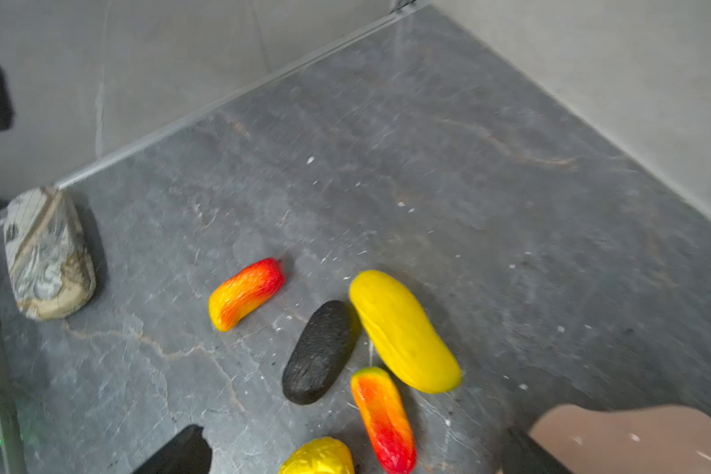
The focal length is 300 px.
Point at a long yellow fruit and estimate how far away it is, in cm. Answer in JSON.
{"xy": [413, 350], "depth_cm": 25.1}
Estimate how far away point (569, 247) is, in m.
0.33
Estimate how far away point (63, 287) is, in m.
0.30
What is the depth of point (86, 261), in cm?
32.9
